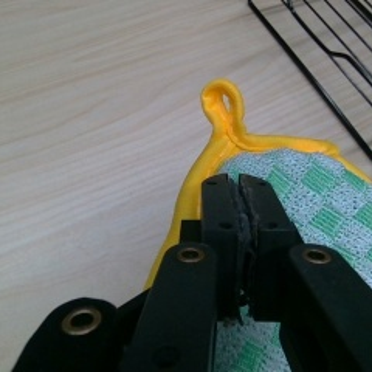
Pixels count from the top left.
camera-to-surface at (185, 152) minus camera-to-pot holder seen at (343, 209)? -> The surface at (185, 152) is farther by 0.128 m.
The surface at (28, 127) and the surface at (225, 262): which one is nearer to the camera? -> the surface at (225, 262)
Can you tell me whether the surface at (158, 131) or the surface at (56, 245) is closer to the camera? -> Should be the surface at (56, 245).
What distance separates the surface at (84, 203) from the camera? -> Around 0.228 m.
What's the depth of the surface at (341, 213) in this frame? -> Somewhere near 0.119 m.
